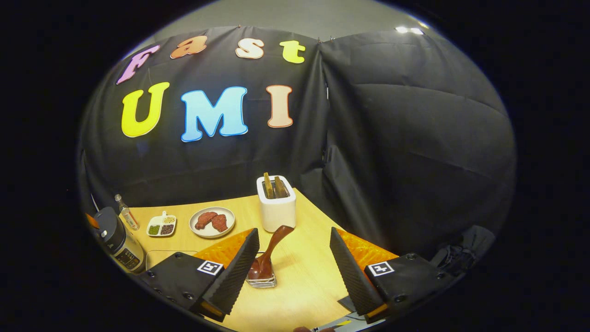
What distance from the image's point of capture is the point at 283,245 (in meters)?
0.429

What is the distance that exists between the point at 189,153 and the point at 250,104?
438 millimetres

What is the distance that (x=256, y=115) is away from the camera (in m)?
0.739

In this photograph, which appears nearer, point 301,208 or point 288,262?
point 288,262

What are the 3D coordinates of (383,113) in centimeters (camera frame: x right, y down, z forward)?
(45.0, -33.0, 61.0)

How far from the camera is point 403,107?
50.8 centimetres

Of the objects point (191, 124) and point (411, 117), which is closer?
point (411, 117)

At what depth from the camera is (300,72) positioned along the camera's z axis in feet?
2.580

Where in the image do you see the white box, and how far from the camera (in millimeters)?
[276,207], 451 millimeters

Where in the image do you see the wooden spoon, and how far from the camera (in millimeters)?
(269, 251), 282 millimeters

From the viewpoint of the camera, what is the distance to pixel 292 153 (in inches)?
36.56

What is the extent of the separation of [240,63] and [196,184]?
2.631ft

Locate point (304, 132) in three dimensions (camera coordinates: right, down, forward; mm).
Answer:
(53, -269, 915)

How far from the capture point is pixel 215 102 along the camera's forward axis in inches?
23.42

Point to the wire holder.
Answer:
[263,282]

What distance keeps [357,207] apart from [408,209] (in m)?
0.324

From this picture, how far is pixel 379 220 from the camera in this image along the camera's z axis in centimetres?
73.0

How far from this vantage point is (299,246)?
16.93 inches

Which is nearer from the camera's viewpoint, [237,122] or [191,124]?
[191,124]

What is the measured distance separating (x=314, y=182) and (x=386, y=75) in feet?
2.939
